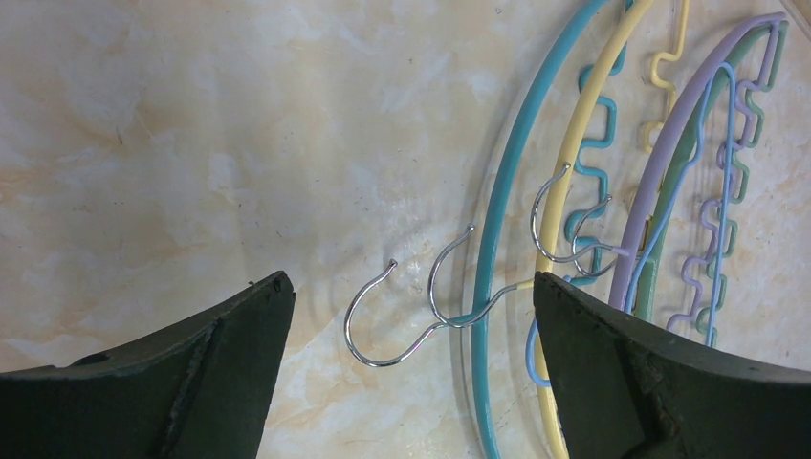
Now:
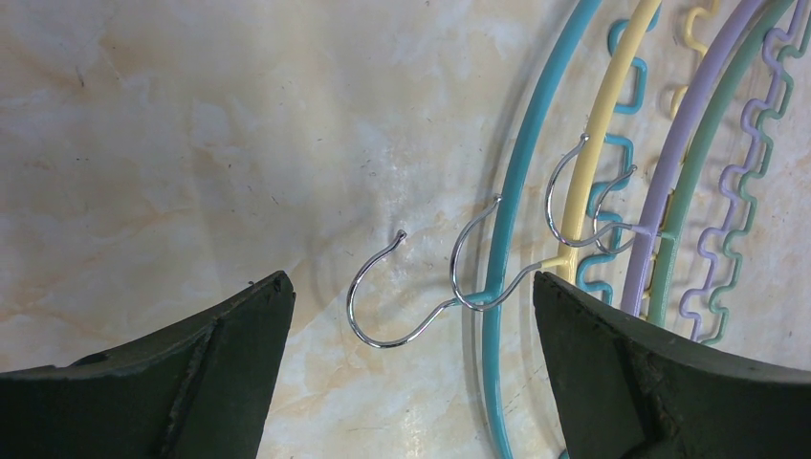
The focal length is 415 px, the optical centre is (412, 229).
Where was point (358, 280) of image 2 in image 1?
[354, 304]
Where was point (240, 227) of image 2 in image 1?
[249, 257]
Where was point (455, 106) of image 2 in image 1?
[438, 147]
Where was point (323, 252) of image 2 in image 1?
[322, 279]
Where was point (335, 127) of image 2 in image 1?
[331, 169]
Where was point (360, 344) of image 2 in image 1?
[355, 362]
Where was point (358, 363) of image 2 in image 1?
[354, 379]
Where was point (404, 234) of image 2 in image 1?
[394, 262]
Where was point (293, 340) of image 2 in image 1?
[294, 357]
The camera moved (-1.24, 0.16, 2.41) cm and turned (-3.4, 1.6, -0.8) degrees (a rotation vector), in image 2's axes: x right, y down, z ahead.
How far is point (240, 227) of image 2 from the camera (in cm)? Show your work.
In image 1: (249, 257)
Lens distortion: small
Without the rotation = (249, 257) rotated by (3.4, -1.6, 0.8) degrees = (236, 230)
Parallax in x = 236 - 240 = -4 px, too small to triangulate
Depth by eye ≈ 16.9 cm
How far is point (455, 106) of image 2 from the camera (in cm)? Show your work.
In image 1: (438, 147)
Lens distortion: small
Without the rotation = (438, 147) rotated by (3.4, -1.6, 0.8) degrees = (428, 122)
Parallax in x = 428 - 455 = -27 px
Pixels from centre = 428 - 412 = 16 px
Depth = (focal length × move right - pixels from centre × move ahead) / parallax = (415 × (-1.24) - 16 × 2.41) / (-27) = (-514.6 - 38.56) / (-27) = -553.16 / (-27) = 20.5 cm
